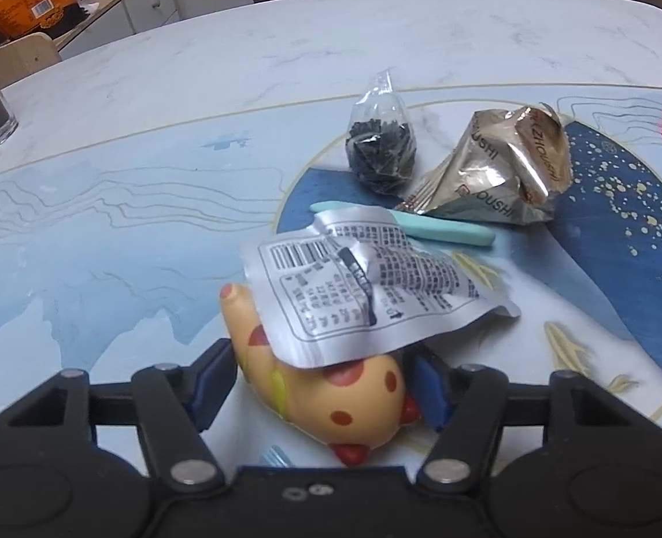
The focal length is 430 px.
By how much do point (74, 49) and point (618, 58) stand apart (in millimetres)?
815

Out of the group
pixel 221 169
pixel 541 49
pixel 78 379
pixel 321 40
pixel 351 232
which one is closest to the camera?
pixel 78 379

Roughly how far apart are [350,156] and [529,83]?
0.599 feet

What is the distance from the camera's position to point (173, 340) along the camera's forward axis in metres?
0.197

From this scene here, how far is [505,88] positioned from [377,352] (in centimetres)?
26.8

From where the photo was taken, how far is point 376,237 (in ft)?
0.460

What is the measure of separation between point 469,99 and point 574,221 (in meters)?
0.133

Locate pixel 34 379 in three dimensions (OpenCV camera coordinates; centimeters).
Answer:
(-16.1, 6.3, 19.0)

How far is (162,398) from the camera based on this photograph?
8.0 cm

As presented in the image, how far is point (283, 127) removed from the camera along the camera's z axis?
0.294 meters

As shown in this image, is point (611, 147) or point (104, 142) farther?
point (104, 142)

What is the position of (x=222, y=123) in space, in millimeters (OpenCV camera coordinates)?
(-84, -112, 313)

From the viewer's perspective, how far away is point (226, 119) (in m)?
0.315

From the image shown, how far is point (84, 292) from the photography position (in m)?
0.224

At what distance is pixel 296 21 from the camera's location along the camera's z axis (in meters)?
0.435

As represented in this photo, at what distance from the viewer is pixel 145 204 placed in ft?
0.870

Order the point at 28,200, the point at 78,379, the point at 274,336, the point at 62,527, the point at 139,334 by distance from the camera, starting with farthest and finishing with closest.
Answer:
the point at 28,200, the point at 139,334, the point at 274,336, the point at 78,379, the point at 62,527

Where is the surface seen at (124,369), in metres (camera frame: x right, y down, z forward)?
(-0.100, 0.050, 0.189)

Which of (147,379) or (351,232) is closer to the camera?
(147,379)

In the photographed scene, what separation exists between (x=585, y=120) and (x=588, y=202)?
0.091 metres

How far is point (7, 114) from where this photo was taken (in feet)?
1.321

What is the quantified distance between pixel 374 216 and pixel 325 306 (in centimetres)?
4.7

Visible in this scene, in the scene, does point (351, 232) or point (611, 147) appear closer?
point (351, 232)
